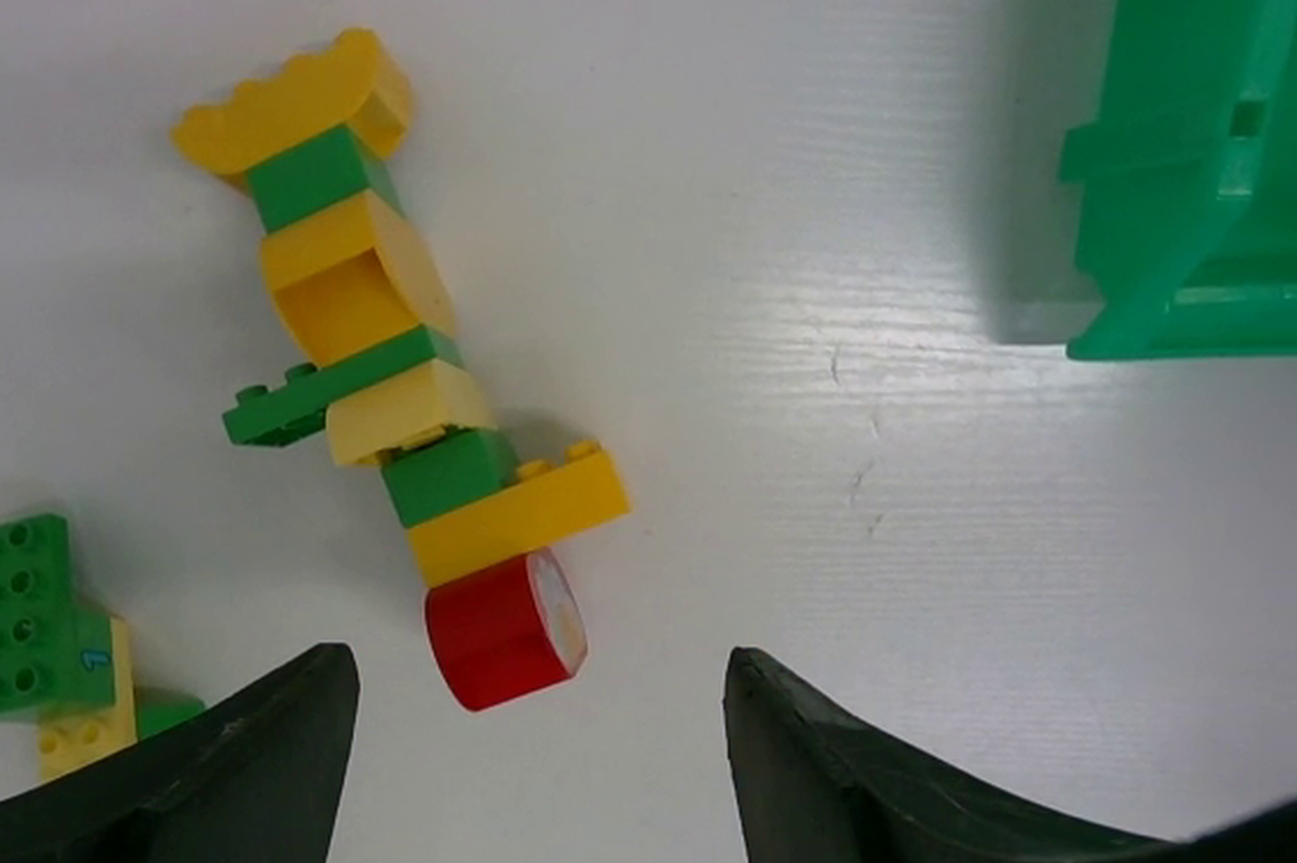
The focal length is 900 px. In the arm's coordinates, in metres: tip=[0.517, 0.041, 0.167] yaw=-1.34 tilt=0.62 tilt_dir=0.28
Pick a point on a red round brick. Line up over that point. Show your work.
Red round brick: at (501, 627)
Spot straight below the gripper: (567, 519)
Error right in the picture ≈ -0.018 m
Error up in the picture ≈ -0.027 m
Picture right, in the arm's axes = (cos(yaw), sin(yaw)) = (cos(-1.34), sin(-1.34)) = (0.229, -0.973)
Picture up, in the arm's axes = (-sin(yaw), cos(yaw)) = (0.973, 0.229)
Move = error right · picture right + error up · picture up = -0.018 · (0.229, -0.973) + (-0.027) · (0.973, 0.229) = (-0.030, 0.011) m
New position = tip + move = (0.517, 0.041) + (-0.030, 0.011) = (0.487, 0.052) m
Length of the move = √((-0.030)² + 0.011²) = 0.032 m
Already lined up (within 0.02 m)? 0.032 ≥ 0.02, so no
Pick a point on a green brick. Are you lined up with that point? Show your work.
Green brick: at (17, 616)
Spot straight below the gripper: (567, 519)
Error right in the picture ≈ -0.178 m
Error up in the picture ≈ -0.035 m
Picture right, in the arm's axes = (cos(yaw), sin(yaw)) = (cos(-1.34), sin(-1.34)) = (0.229, -0.973)
Picture up, in the arm's axes = (-sin(yaw), cos(yaw)) = (0.973, 0.229)
Move = error right · picture right + error up · picture up = -0.178 · (0.229, -0.973) + (-0.035) · (0.973, 0.229) = (-0.075, 0.165) m
New position = tip + move = (0.517, 0.041) + (-0.075, 0.165) = (0.442, 0.206) m
Length of the move = √((-0.075)² + 0.165²) = 0.181 m
Lined up (within 0.02 m)? 0.181 ≥ 0.02, so no
